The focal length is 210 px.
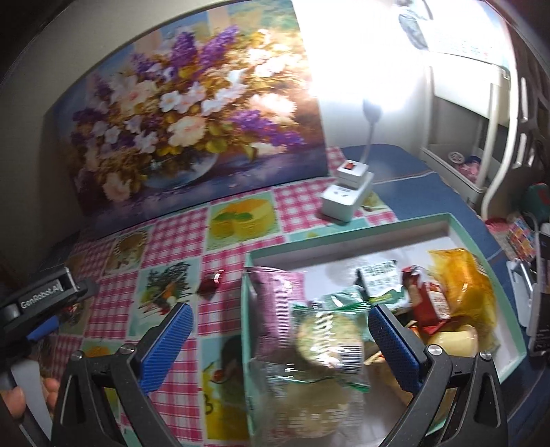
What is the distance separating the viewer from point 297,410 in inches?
4.16

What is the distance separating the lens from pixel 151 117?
0.938 ft

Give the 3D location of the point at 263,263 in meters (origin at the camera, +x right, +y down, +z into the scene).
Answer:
(-0.018, 0.025, 0.248)

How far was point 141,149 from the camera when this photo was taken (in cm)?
31.3

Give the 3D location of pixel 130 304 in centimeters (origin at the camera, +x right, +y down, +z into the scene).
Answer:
(-22.2, 9.2, 24.8)

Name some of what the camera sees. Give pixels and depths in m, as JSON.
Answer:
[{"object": "flower painting", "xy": [185, 113], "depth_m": 0.295}, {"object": "green-rimmed box", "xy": [347, 238], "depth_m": 0.241}, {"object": "white power strip", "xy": [347, 196], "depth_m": 0.280}, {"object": "wrapped round biscuit", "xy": [328, 338], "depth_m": 0.135}]

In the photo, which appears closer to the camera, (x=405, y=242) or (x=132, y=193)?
(x=405, y=242)

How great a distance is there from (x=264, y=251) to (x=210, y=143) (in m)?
0.229

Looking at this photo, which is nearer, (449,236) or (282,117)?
(449,236)

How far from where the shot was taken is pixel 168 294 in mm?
253

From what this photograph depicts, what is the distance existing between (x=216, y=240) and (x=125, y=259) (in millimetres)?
193

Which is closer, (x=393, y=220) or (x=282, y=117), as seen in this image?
(x=393, y=220)

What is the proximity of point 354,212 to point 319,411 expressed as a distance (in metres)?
0.248

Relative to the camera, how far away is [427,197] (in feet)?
0.978

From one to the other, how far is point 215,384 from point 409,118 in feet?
2.174

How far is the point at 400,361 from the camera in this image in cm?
6.7

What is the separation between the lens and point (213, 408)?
15.0 cm

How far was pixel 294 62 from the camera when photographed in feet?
0.871
